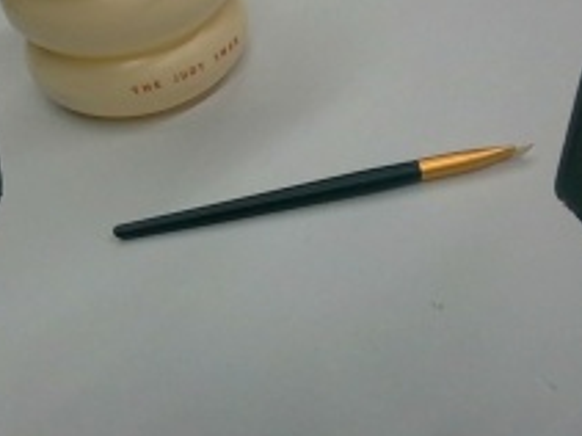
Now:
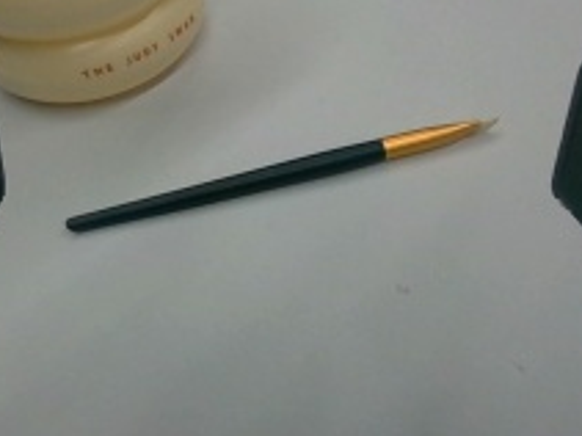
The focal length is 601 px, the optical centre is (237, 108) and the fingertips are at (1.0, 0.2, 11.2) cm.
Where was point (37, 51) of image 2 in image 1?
[89, 67]
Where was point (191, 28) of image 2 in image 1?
[235, 50]
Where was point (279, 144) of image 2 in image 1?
[318, 162]
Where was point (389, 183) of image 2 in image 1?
[424, 202]
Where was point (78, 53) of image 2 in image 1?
[128, 70]
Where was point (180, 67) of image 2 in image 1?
[223, 86]
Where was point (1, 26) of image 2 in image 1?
[57, 42]
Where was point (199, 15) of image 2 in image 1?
[243, 37]
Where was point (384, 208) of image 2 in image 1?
[419, 227]
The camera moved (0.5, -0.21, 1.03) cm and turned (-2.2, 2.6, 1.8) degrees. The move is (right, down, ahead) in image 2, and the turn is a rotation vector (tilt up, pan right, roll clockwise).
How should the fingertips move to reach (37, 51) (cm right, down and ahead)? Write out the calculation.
In image 1: (89, 67)
Lens distortion: small
With the camera's turn undone = (89, 67) rotated by (2.2, -2.6, -1.8) degrees = (58, 48)
Disparity in x = 58 - 37 = 21 px
Pixels from centre = 58 - 237 = -179 px
Depth = (focal length * move right - pixels from centre * move ahead) / disparity = (601 * 0.5 - (-179) * 1.03) / 21 = (300.5 - (-184.37)) / 21 = 484.87 / 21 = 23.1 cm
Right of the camera = (x - centre x) * depth / focal length = (37 - 237) * 23.1 / 601 = -7.7 cm
Down from the camera = (y - centre y) * depth / focal length = (51 - 108) * 23.1 / 601 = -2.2 cm
From the fingertips = (right, down, depth) - fingertips = (-7.7, -2.2, 23.1) - (1.0, 0.2, 11.2) = (-8.7, -2.4, 11.9) cm
Between the fingers? no
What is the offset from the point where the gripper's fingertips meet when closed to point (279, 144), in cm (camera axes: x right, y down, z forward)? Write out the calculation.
In image 1: (318, 162)
Lens distortion: small, but the point shifts too little to triangulate reliably
Depth by eye: about 21.7 cm
Right of the camera = (x - centre x) * depth / focal length = (279 - 237) * 21.7 / 601 = 1.5 cm
Down from the camera = (y - centre y) * depth / focal length = (144 - 108) * 21.7 / 601 = 1.3 cm
From the fingertips = (right, down, depth) - fingertips = (1.5, 1.3, 21.7) - (1.0, 0.2, 11.2) = (0.5, 1.1, 10.5) cm
Between the fingers? no
